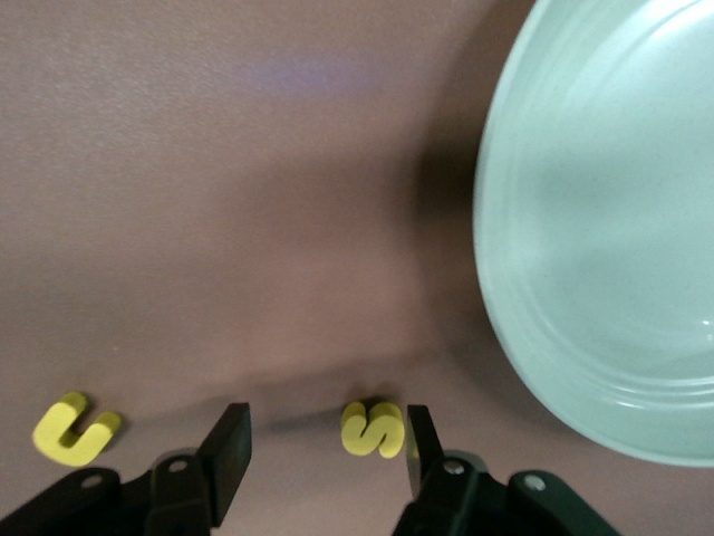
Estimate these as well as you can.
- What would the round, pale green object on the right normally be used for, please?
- Holding or serving food
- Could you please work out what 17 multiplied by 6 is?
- 102
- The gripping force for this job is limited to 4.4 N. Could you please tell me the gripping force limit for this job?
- 4.4 N
- Give the depth of the surface at [511, 458] relative to the camera. Reply in plain English.
- Somewhere near 0.181 m.
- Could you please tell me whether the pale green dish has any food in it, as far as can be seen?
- The visible part of the dish is empty.
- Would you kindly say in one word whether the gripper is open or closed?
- Open
